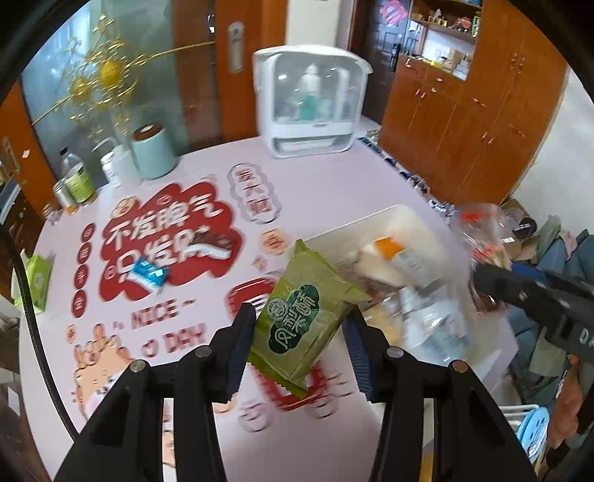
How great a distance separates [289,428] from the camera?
0.787 feet

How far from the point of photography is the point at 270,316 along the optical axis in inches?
4.16

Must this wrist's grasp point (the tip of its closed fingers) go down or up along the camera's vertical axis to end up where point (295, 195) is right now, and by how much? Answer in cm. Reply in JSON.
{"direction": "up", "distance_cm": 15.6}

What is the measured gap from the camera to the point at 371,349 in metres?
0.078

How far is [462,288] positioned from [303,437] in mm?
333

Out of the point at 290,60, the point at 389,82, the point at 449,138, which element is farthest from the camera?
the point at 389,82

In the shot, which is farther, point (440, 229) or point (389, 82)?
point (389, 82)

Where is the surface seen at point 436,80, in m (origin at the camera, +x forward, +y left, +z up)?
(1.155, -1.109, 1.352)

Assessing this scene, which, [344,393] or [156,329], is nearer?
[344,393]

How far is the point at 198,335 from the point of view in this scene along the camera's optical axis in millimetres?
307

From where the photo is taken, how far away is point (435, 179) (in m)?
1.634

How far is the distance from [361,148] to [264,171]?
0.330 metres

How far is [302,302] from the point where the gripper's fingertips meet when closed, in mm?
30

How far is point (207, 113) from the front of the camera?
1.820 ft

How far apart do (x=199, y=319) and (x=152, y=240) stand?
20.8 cm

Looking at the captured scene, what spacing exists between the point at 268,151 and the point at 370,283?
45.8 centimetres

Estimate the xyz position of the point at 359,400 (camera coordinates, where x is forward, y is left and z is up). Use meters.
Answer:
(0.265, -0.091, -0.213)

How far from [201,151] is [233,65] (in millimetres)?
276

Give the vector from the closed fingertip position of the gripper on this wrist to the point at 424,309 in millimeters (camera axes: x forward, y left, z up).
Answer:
(141, -178, -45)

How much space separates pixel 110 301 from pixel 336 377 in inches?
16.27

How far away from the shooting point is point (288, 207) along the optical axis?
1.538ft

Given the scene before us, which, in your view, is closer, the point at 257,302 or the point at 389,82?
the point at 257,302

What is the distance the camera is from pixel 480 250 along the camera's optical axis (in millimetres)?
110

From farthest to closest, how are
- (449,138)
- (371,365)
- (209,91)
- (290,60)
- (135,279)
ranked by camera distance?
(449,138), (209,91), (290,60), (135,279), (371,365)

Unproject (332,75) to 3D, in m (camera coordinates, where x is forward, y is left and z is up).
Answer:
(0.430, -0.089, 0.427)

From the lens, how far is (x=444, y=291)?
11.47 inches

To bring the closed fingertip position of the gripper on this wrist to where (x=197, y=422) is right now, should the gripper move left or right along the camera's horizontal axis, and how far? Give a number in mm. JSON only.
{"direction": "left", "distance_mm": 26}
